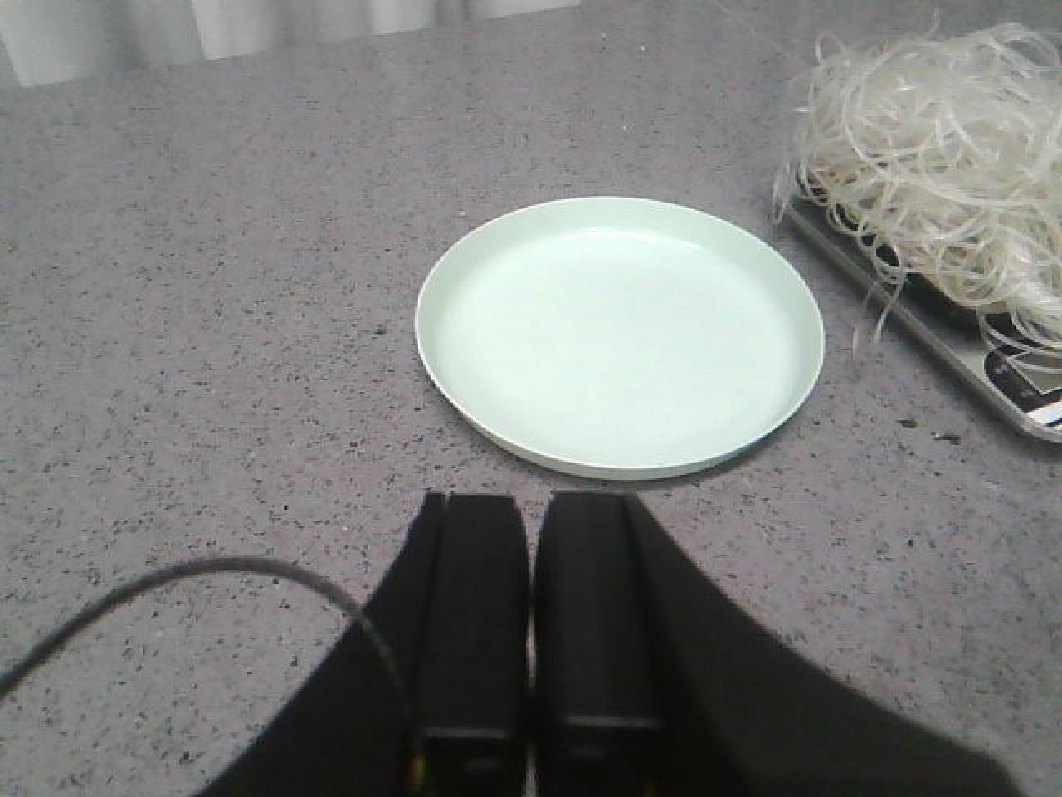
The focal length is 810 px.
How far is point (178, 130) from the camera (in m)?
0.537
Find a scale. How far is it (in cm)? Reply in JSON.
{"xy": [1019, 382], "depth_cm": 34.1}
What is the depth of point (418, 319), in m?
0.366
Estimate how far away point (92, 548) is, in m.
0.308
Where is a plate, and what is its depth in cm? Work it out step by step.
Position in the image: (614, 336)
Endpoints: (417, 338), (823, 338)
Apparent size = 823 - 417 = 406 px
True size ≈ 18.3 cm
Depth = focal length × true size / apparent size = 810 × 18.3 / 406 = 36.5 cm
